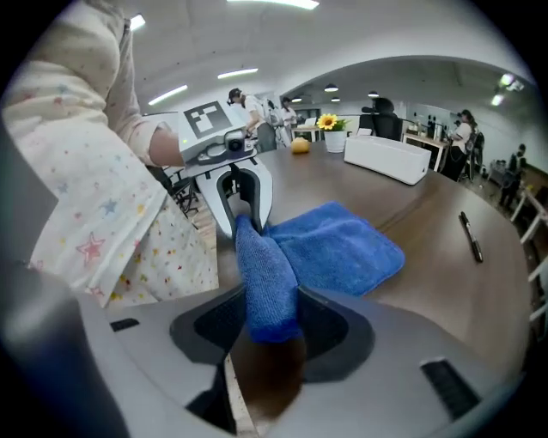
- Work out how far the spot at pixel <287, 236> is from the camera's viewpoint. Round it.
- 19 cm
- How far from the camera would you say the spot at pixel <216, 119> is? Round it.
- 14 cm
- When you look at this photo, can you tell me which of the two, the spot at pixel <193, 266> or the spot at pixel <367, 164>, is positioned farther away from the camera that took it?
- The spot at pixel <367, 164>
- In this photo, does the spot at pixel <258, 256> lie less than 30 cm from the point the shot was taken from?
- Yes
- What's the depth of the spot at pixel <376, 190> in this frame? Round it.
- 26 cm
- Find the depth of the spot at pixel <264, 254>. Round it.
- 13 cm
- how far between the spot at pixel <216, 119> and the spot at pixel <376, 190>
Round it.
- 35 cm
